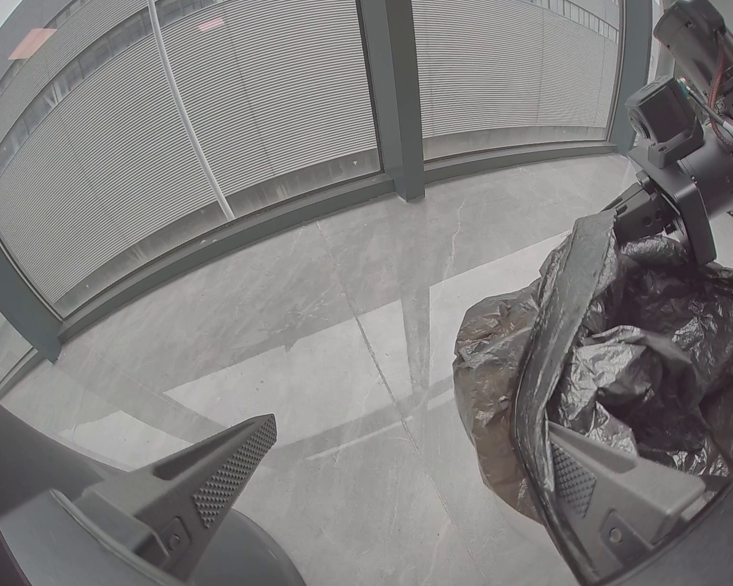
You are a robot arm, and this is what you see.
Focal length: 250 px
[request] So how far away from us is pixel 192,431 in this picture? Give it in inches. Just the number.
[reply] 13.1
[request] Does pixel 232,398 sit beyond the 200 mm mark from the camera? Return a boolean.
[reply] True
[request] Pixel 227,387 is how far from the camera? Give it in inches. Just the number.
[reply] 15.1
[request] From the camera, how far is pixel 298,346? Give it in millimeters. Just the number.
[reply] 420
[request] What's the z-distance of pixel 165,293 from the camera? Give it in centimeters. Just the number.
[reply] 62.7
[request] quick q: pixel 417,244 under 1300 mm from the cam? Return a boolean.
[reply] True
